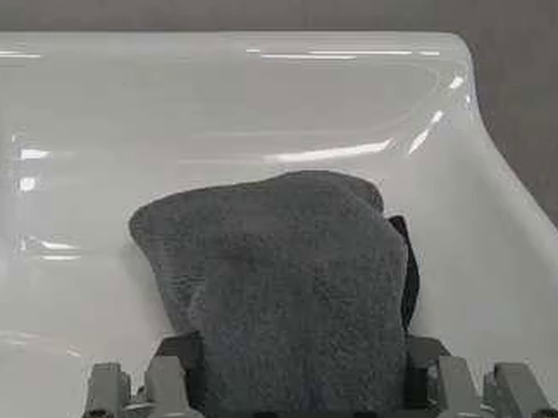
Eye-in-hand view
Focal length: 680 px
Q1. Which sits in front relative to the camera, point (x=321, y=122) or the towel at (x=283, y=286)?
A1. Looking at point (x=321, y=122) and the towel at (x=283, y=286), what sits nearer the lens is the towel at (x=283, y=286).

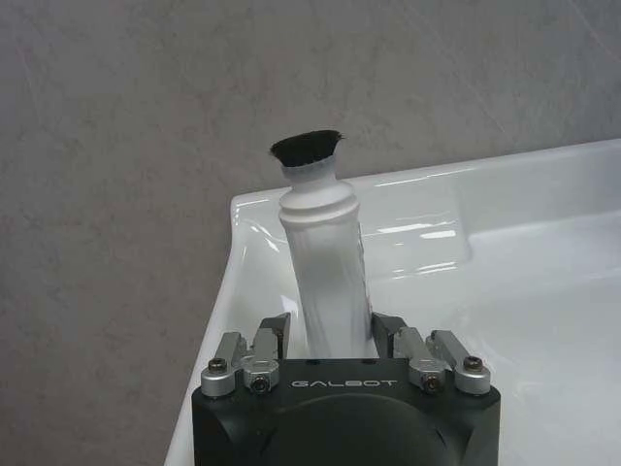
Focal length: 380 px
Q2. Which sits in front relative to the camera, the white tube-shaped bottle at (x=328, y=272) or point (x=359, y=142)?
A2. Looking at the white tube-shaped bottle at (x=328, y=272) and point (x=359, y=142), what sits nearer the lens is the white tube-shaped bottle at (x=328, y=272).

